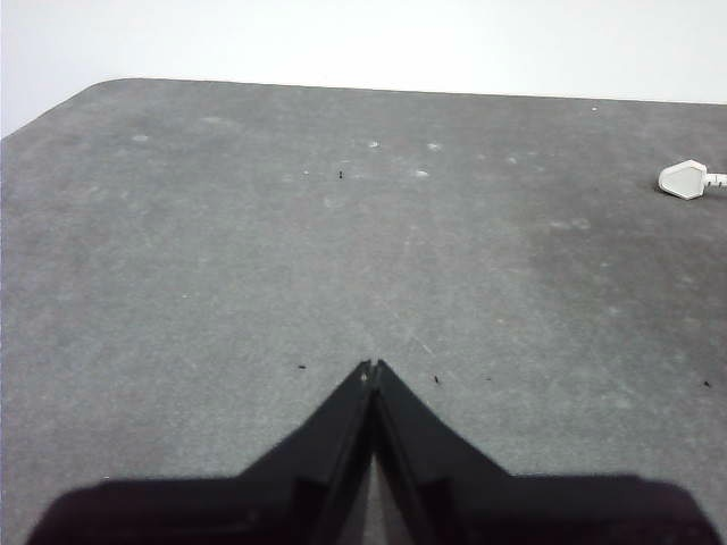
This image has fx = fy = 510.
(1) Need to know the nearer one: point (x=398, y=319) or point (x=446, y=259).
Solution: Pretty sure it's point (x=398, y=319).
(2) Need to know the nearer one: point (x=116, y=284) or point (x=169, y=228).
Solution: Pretty sure it's point (x=116, y=284).
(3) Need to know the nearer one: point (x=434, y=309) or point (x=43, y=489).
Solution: Pretty sure it's point (x=43, y=489).
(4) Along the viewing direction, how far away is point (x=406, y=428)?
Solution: It's roughly 9.4 cm from the lens.
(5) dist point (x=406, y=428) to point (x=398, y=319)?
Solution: The distance is about 21.8 cm.
